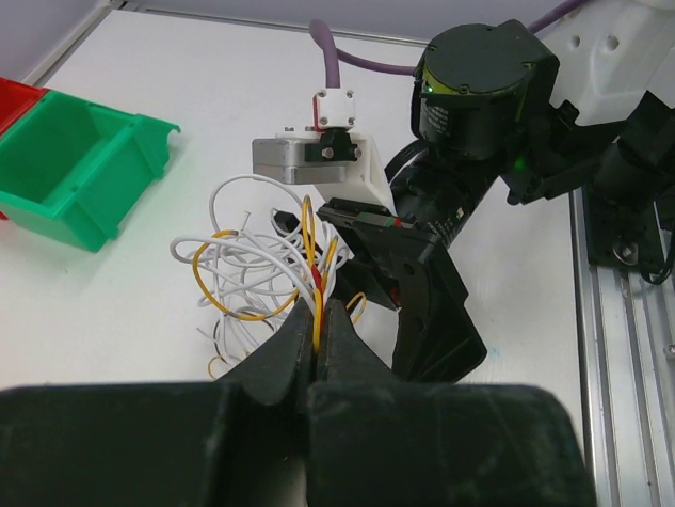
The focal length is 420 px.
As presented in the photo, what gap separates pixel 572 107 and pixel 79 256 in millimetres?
458

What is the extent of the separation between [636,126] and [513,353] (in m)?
0.232

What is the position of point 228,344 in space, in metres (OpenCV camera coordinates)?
(-0.100, 0.083, 0.382)

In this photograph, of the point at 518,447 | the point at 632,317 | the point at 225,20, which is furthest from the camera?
the point at 225,20

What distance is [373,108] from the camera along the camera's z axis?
54.8 centimetres

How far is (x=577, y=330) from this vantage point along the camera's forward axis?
38.8 cm

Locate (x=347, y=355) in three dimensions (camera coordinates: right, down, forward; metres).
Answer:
(0.002, 0.022, 0.091)

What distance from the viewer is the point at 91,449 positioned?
31 mm

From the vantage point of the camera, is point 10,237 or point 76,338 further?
point 10,237

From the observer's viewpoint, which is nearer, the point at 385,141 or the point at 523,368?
the point at 523,368

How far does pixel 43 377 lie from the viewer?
0.367 metres

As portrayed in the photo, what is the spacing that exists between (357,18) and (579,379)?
59.6 cm

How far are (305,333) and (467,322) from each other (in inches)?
6.06

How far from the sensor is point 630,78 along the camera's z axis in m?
0.225

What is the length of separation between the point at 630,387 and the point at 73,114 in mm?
630

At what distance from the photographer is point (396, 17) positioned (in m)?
0.647

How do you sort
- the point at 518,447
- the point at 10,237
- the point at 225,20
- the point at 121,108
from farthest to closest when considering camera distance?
the point at 225,20 → the point at 121,108 → the point at 10,237 → the point at 518,447

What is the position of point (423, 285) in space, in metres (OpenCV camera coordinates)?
(0.043, 0.016, 0.209)

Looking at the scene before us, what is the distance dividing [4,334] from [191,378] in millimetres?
188

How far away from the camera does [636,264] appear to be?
1.336 ft

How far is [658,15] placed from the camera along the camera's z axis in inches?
7.76

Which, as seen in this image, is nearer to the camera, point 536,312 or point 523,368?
point 523,368

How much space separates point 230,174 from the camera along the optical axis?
0.490 metres
